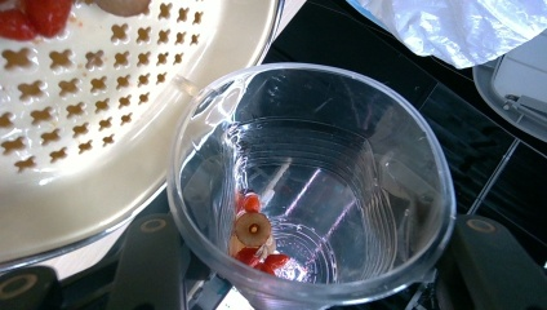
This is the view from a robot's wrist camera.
> I'm wondering how far the surface at x=319, y=44 is from the surface at x=103, y=146. Round it.
About 65 inches
> Which is further into the scene, the surface at x=319, y=44 or the strainer seen at x=97, y=129?
The surface at x=319, y=44
> Is distance camera to the surface at x=301, y=56 smaller than 30 inches? Reply YES or NO.
NO
